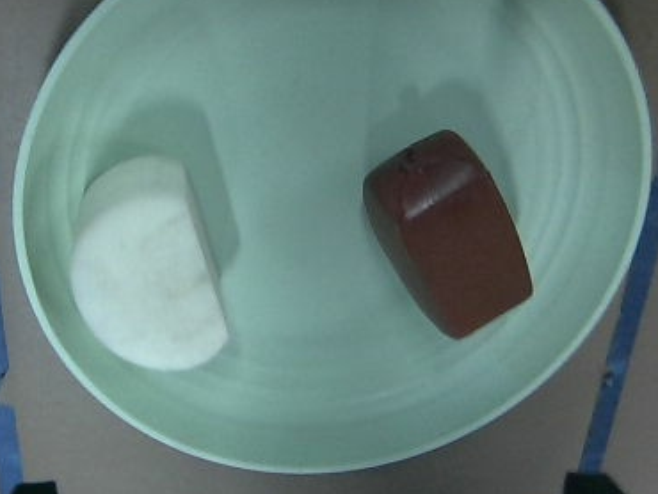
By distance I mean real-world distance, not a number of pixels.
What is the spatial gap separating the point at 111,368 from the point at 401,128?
0.410ft

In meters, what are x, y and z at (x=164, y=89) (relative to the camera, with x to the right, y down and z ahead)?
(-0.050, -0.048, 0.247)

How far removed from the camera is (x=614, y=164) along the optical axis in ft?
0.890

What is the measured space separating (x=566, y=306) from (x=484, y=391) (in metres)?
0.043

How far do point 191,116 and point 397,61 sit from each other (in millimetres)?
67

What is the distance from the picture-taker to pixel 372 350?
0.311 metres

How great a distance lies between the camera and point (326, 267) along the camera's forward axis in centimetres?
29.2

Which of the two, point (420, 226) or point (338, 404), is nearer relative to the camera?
point (420, 226)

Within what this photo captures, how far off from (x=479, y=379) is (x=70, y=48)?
18.7cm

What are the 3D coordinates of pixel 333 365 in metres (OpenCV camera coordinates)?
(0.001, 0.044, 0.311)

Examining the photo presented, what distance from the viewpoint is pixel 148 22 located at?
0.753 ft

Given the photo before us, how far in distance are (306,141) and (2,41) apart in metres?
0.099

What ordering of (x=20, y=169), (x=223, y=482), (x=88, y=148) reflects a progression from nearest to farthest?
(x=20, y=169) → (x=88, y=148) → (x=223, y=482)

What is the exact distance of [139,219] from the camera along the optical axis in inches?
9.08

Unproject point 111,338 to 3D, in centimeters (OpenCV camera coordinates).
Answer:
(-6.5, 2.8, 24.4)

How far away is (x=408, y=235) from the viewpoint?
0.241 metres

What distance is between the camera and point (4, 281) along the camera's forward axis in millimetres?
274

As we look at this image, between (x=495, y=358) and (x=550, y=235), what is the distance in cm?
5.0

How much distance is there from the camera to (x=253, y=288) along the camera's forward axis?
29.0 cm

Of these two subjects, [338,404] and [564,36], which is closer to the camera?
[564,36]

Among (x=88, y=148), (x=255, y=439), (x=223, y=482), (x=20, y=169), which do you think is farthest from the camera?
(x=223, y=482)

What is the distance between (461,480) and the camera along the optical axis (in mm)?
359
